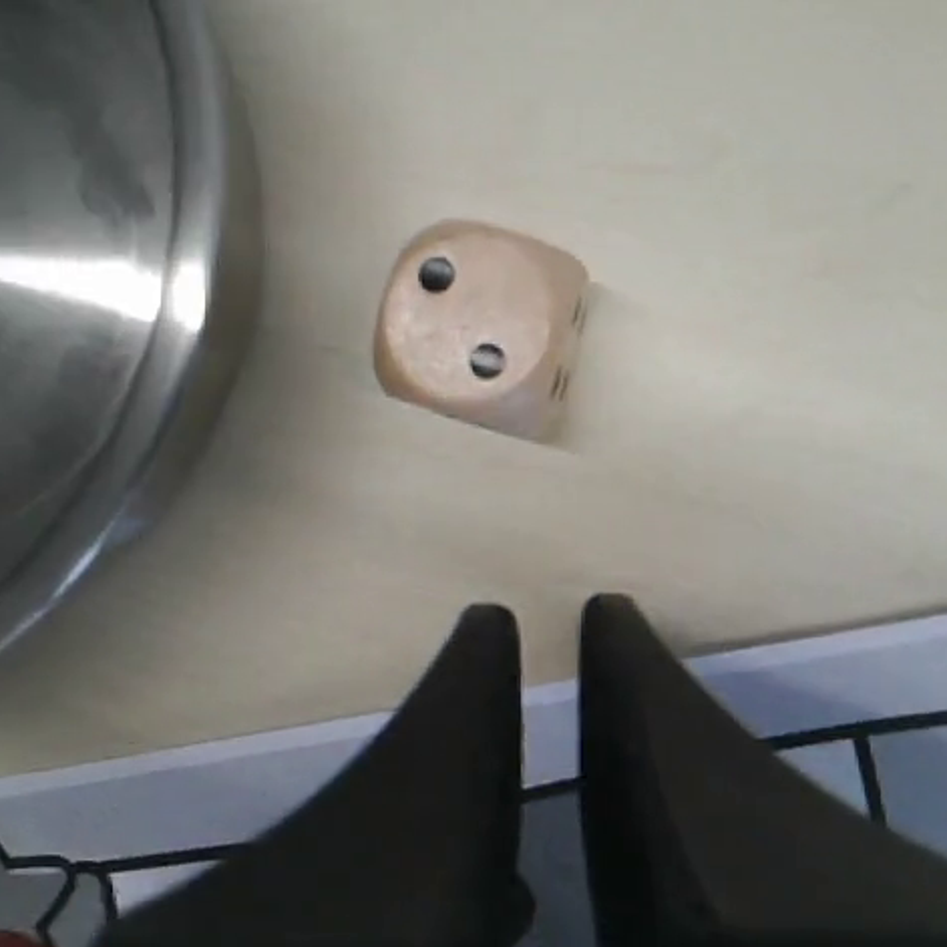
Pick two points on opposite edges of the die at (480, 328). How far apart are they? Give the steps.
True size: about 3.0 cm
Edges: (455, 417), (508, 231)
Size in the image = sqrt((508 - 455)^2 + (417 - 231)^2) = 193 px
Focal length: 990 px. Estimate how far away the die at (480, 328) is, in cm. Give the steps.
Distance = focal length * true size / size in the image = 990 * 3.0 / 193 = 15.4 cm
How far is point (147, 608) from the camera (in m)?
0.19
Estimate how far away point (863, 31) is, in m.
0.17
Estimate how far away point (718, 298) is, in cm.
17.5
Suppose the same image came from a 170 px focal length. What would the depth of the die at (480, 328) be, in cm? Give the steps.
Distance = focal length * true size / size in the image = 170 * 3.0 / 193 = 2.6 cm
